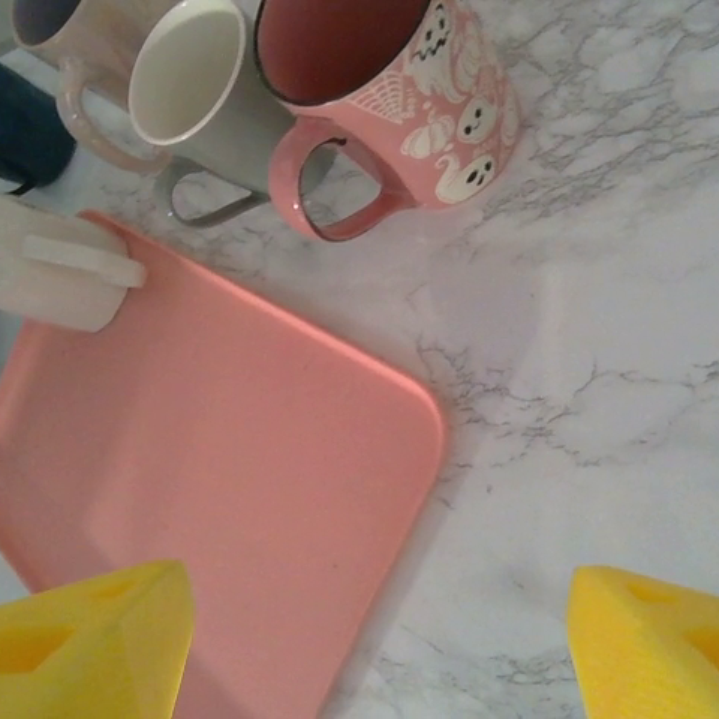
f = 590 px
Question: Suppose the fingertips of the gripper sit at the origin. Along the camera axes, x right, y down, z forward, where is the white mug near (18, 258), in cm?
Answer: (-22.8, -10.4, 27.9)

